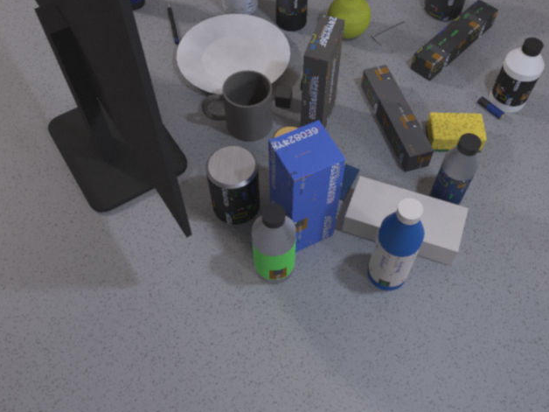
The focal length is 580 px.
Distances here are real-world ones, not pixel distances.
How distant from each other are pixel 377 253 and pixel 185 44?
55.9cm

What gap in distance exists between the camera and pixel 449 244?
82.7 cm

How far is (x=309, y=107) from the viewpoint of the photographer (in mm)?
916

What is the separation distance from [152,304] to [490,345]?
472mm

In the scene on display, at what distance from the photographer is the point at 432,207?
0.859m

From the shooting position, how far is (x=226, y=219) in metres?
0.881

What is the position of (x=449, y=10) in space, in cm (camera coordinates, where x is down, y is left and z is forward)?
(-37.1, -33.2, 110.3)

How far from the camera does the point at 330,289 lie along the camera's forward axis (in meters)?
0.840

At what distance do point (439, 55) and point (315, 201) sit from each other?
0.435m

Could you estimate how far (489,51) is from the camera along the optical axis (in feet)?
3.567

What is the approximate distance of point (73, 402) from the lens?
2.496 feet

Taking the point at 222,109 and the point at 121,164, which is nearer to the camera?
the point at 121,164

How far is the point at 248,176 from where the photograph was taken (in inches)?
31.93

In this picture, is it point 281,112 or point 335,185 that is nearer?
point 335,185

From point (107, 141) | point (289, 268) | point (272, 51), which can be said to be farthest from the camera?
point (272, 51)

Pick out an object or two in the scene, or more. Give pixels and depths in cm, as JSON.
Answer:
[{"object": "bottle", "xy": [397, 246], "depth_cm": 72.9}, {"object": "mug", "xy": [245, 94], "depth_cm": 99.0}, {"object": "sponge", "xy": [452, 129], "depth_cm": 94.6}]

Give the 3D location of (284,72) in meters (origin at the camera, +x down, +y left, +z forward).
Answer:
(-0.244, -0.018, 1.063)

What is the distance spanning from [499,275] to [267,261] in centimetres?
34.5
